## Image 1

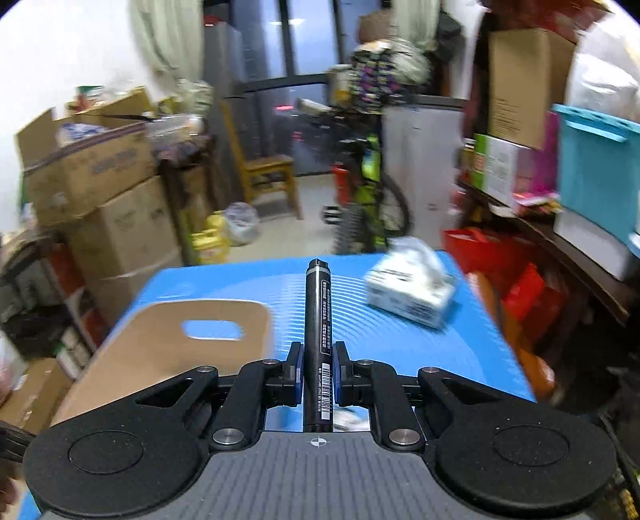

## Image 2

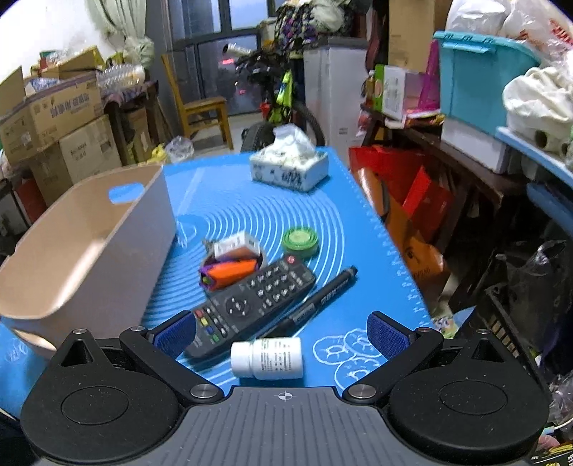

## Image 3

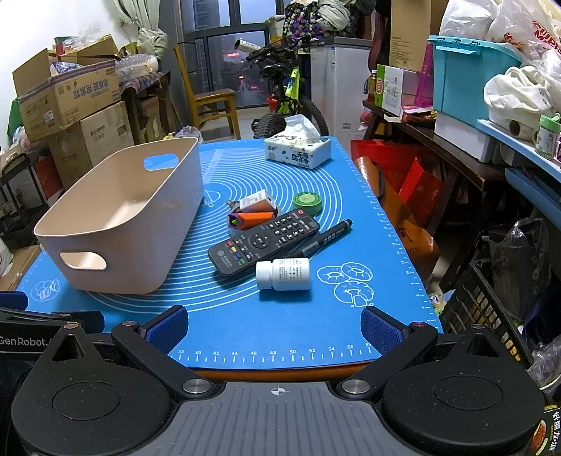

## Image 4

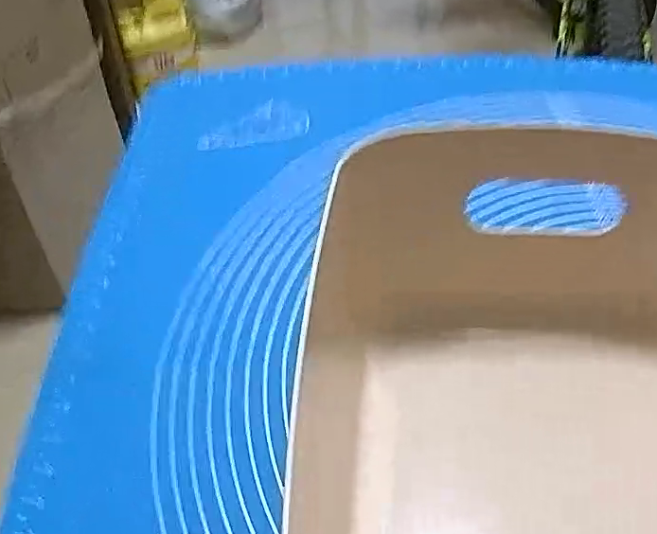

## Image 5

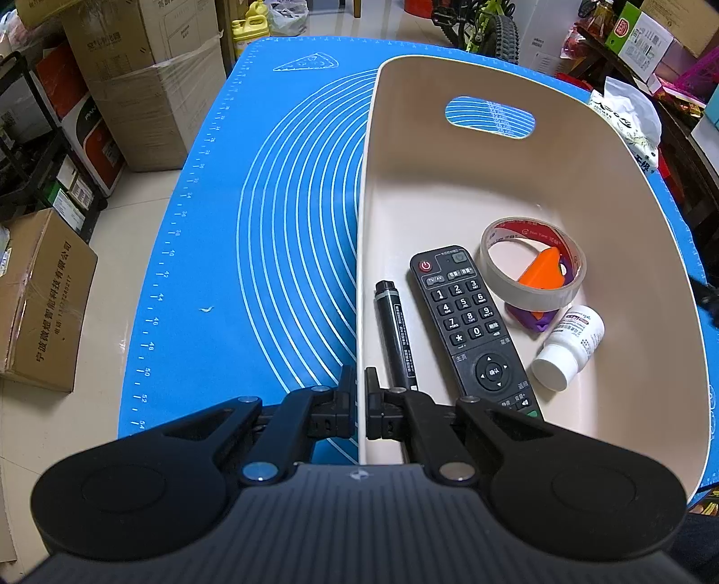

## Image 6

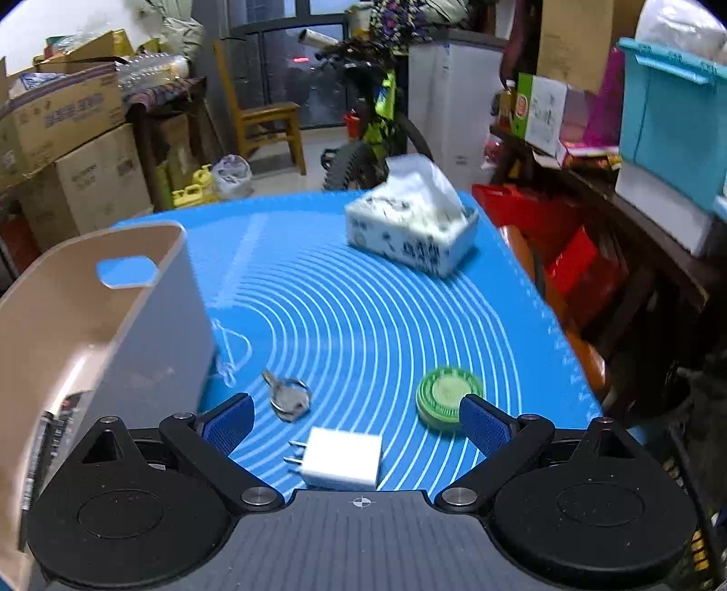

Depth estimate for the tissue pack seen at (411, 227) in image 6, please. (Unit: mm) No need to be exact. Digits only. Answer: 338
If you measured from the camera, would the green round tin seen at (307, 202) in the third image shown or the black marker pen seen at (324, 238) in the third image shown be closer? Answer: black marker pen
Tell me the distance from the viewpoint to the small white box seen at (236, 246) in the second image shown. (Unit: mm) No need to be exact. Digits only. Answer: 310
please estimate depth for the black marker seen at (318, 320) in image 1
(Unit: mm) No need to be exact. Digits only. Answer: 136
